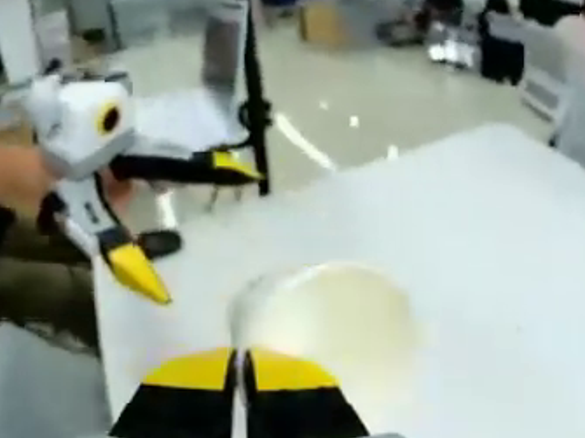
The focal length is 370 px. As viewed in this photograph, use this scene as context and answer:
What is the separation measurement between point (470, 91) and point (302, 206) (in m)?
3.872

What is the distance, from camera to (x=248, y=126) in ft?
2.604

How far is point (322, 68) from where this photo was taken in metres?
4.469

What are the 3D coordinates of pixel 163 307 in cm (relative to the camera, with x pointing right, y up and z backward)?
(-19.5, -14.2, -53.8)

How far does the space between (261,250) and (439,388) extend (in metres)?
0.368

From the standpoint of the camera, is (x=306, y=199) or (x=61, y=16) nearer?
(x=306, y=199)

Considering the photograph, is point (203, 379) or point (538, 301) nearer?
point (203, 379)

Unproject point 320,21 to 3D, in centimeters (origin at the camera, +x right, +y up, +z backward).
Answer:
(49.7, 287.0, -489.1)

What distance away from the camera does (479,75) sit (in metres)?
4.131

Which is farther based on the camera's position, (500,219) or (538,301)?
(500,219)

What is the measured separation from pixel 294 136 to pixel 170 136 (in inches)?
92.78

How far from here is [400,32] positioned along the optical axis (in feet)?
16.315

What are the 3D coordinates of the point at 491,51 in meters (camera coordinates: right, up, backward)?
(2.479, 1.899, -3.655)

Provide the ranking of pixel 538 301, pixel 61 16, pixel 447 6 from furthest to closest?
pixel 61 16 → pixel 447 6 → pixel 538 301

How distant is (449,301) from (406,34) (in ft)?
18.187

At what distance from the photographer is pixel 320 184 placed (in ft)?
2.609

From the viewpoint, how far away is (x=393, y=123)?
3107 millimetres

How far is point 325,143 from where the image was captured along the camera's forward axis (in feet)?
9.285

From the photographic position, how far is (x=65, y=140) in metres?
0.235

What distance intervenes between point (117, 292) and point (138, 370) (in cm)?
16.5

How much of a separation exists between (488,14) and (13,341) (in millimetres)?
5109

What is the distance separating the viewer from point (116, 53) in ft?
17.260

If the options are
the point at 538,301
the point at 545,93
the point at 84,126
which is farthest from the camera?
the point at 545,93
